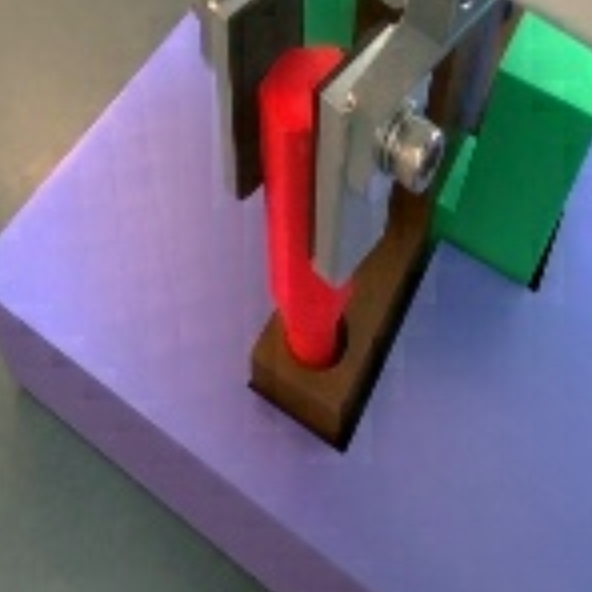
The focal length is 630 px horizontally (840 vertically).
- Would you say the surface at x=126, y=558 lies more than 490 mm from where the camera is?
- No.
- i need the depth for the surface at x=218, y=382
I need it in millimetres.
- 191 mm.
- how far apart the surface at x=574, y=162 and the surface at x=390, y=98
I need it in millimetres.
- 92 mm or so.
- Note to self: check how much farther the surface at x=574, y=162 is from the camera than the surface at x=390, y=98. I need it in millimetres.
- Roughly 67 mm farther from the camera.
- What's the camera's distance to the surface at x=210, y=34, in millimetres?
- Its depth is about 136 mm.
- Identify the one closer to the camera: the surface at x=74, y=26 or the surface at x=178, y=442.
- The surface at x=178, y=442 is nearer.
